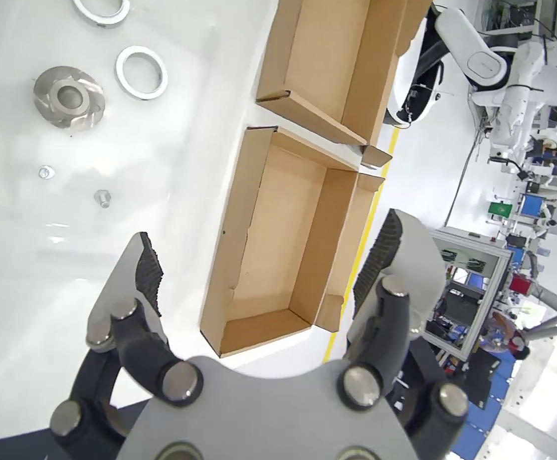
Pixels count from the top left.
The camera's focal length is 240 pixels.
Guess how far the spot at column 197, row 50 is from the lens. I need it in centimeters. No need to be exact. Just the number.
26
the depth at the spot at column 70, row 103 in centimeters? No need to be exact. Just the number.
19
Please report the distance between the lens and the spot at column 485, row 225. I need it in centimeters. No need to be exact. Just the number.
484
